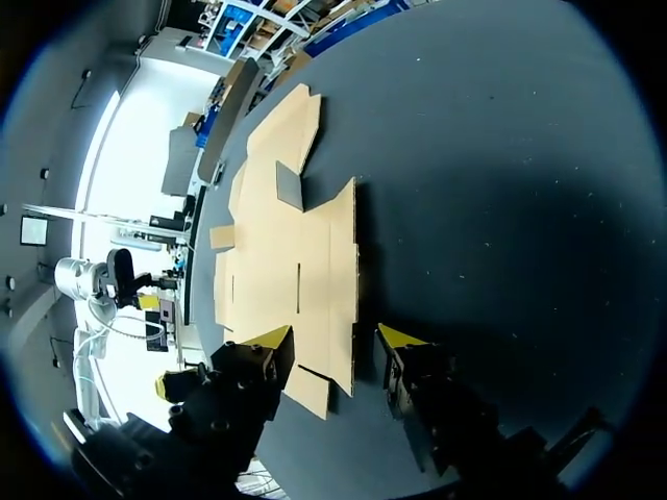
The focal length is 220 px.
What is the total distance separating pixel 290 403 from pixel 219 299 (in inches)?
10.62

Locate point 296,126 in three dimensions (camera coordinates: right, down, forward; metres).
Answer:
(-0.050, -0.159, 0.248)

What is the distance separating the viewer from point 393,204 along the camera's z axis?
0.432ft

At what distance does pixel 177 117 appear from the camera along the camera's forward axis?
7.075 ft

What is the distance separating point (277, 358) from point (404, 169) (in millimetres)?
128

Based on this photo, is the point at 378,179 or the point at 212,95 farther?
the point at 212,95

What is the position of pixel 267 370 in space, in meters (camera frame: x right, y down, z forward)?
(-0.026, 0.046, 0.072)

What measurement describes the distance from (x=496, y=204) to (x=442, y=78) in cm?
10.4

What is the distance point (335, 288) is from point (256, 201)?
0.666 ft

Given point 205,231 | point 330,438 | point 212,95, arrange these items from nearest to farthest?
1. point 330,438
2. point 205,231
3. point 212,95

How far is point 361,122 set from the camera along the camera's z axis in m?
0.163

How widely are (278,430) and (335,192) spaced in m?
0.274

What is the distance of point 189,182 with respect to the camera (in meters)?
2.381

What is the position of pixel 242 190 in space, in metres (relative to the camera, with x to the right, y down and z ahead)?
(-0.168, -0.109, 0.362)

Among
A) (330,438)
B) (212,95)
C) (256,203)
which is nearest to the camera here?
(330,438)

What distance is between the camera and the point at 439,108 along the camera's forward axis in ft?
0.364

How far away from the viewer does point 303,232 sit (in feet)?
0.649

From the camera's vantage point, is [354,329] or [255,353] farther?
[354,329]

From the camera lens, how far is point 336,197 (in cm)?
17.0

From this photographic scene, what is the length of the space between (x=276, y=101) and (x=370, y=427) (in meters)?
0.487

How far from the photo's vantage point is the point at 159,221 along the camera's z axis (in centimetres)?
110.2

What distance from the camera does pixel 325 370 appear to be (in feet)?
0.493

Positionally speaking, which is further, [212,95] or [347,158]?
[212,95]
